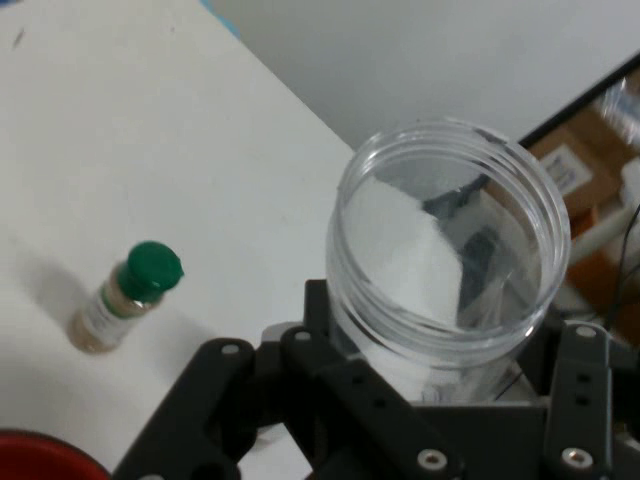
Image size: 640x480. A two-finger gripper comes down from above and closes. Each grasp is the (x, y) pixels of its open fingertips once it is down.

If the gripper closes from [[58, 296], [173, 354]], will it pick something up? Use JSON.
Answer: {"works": false, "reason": "misses"}

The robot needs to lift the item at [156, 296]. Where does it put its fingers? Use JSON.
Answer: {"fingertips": [[101, 256], [170, 315]]}

